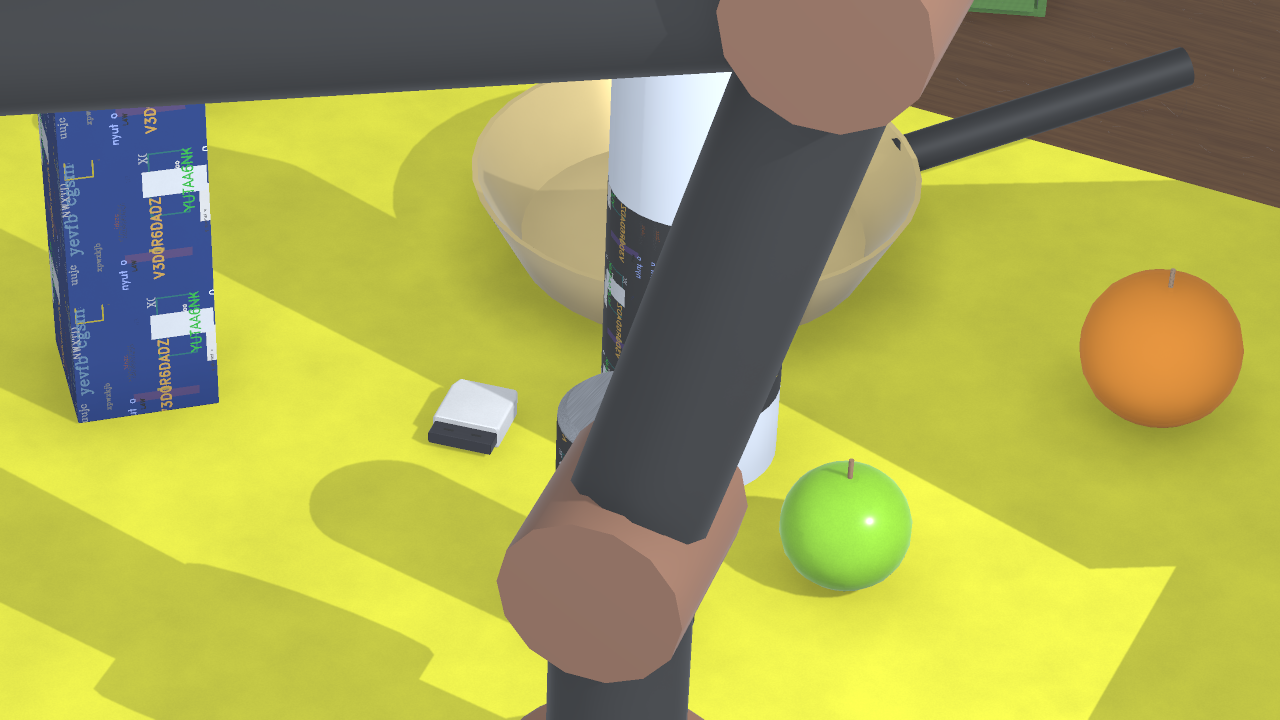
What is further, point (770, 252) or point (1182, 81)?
point (1182, 81)

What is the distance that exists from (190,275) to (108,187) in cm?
6.7

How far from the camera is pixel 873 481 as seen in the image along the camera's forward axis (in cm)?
156.6

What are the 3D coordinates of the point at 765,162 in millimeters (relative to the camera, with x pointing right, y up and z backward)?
(45, 70, -1206)

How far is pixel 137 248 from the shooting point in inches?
63.94

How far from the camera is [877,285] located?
179.7 centimetres

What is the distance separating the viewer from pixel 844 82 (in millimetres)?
1161

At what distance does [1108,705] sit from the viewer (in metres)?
1.529

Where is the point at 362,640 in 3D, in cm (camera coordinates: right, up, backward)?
(-12.7, -12.8, -154.8)

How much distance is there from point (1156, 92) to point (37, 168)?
2.024 feet

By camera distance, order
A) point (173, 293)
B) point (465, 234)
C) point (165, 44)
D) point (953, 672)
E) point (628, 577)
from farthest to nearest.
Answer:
point (465, 234), point (173, 293), point (953, 672), point (628, 577), point (165, 44)

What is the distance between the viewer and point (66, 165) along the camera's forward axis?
1586mm

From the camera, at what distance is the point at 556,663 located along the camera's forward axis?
4.451 feet

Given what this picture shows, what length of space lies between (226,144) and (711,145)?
0.711m

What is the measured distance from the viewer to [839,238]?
182.6 cm

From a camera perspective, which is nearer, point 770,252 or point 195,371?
point 770,252

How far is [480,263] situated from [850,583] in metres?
0.336
